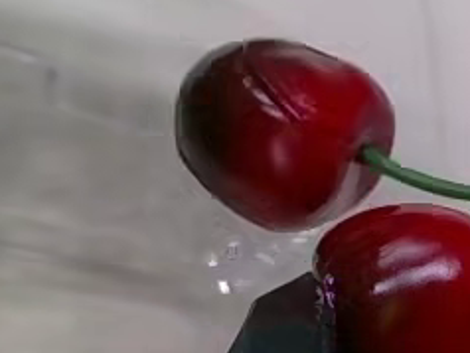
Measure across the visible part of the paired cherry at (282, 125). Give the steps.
Physical span ≈ 2.6 cm
Edges: (245, 218), (313, 50)
Span in the image = √((313 - 245)² + (218 - 50)²) = 181 px
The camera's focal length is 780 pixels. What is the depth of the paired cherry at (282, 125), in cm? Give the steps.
Depth = focal length × physical span / span in the image = 780 × 2.6 / 181 = 11.2 cm
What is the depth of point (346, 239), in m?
0.096
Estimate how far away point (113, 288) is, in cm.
26.1
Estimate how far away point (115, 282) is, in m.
0.262
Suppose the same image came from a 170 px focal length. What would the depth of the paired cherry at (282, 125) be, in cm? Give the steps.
Depth = focal length × physical span / span in the image = 170 × 2.6 / 181 = 2.4 cm
